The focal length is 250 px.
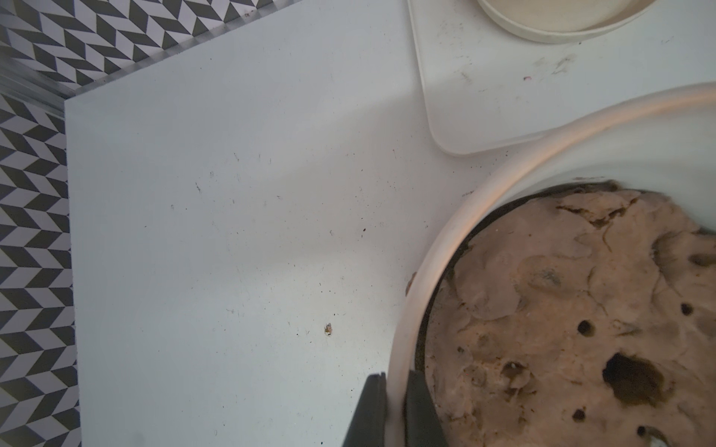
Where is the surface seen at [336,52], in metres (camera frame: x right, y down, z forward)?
(-0.045, -0.198, 0.287)

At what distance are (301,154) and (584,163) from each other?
250 mm

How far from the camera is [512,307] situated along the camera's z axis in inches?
4.64

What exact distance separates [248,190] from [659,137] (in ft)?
1.046

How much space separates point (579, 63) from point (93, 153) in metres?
0.591

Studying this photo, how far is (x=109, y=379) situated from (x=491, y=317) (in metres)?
0.426

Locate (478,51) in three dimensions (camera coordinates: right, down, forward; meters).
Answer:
(0.103, -0.173, 0.250)

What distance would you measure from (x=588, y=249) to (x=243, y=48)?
0.405 metres

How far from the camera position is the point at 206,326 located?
10.98 inches

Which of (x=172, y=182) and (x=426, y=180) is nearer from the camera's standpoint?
(x=426, y=180)

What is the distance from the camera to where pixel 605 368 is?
0.115 metres

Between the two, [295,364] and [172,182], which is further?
[172,182]

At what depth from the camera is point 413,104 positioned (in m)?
0.260

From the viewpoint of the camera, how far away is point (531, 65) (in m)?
0.240

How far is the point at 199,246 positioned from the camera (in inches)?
11.53

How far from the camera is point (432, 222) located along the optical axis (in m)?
0.244

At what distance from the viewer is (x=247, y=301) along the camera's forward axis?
273 millimetres

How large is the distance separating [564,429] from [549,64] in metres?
0.278

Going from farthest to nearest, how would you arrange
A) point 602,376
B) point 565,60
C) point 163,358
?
point 163,358, point 565,60, point 602,376

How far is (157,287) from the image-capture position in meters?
0.298

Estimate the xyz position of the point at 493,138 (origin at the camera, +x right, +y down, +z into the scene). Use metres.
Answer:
(0.112, -0.087, 0.237)

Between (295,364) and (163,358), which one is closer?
(295,364)

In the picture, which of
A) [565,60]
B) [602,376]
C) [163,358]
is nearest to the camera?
[602,376]
